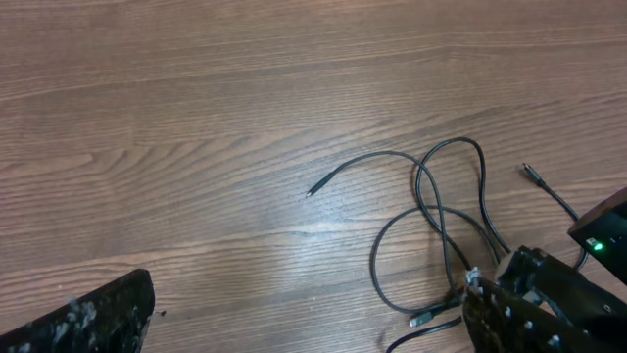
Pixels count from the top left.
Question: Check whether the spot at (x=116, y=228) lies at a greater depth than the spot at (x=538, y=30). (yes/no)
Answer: No

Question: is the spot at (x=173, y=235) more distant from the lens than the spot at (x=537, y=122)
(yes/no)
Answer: No

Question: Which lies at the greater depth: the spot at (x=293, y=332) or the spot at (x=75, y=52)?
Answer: The spot at (x=75, y=52), by depth.

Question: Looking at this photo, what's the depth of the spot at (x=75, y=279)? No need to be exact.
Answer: Close to 343 mm.

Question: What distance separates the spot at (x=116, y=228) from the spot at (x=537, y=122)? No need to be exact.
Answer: Just about 567 mm.

